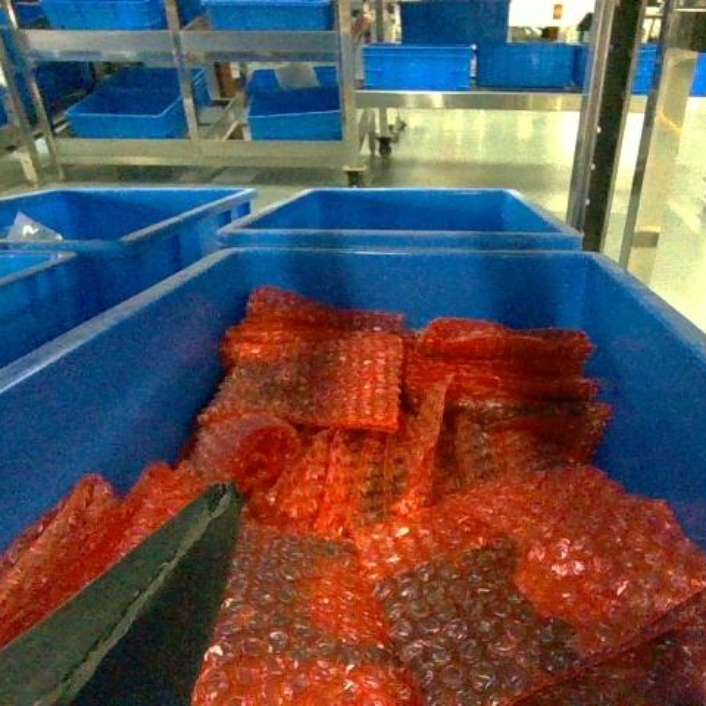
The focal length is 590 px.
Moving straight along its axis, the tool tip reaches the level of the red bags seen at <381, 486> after 18.2 centimetres.
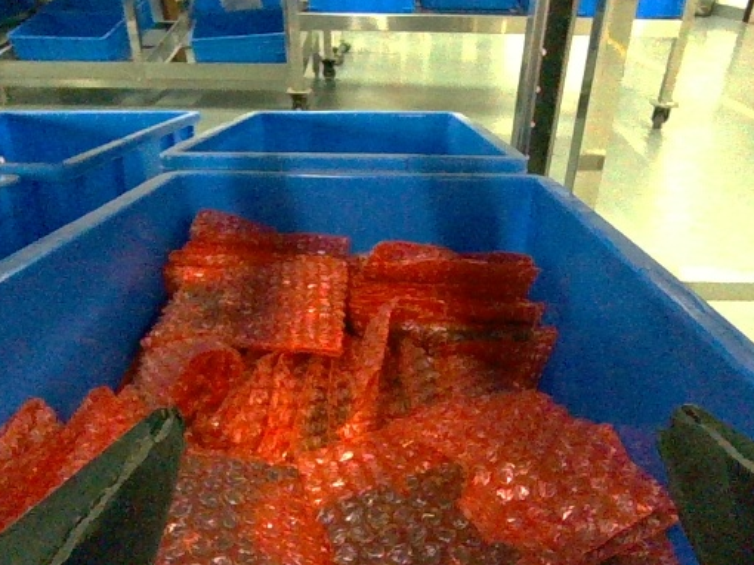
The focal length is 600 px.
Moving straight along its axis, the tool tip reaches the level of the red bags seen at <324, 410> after 17.9 centimetres.
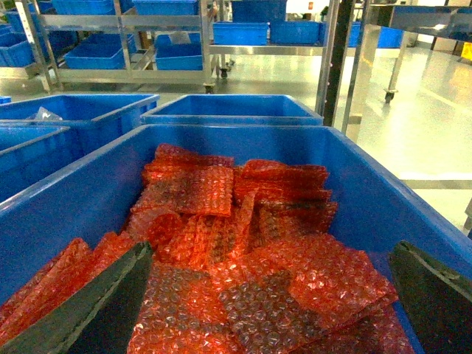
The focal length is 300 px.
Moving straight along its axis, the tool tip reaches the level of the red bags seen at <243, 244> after 16.5 centimetres.
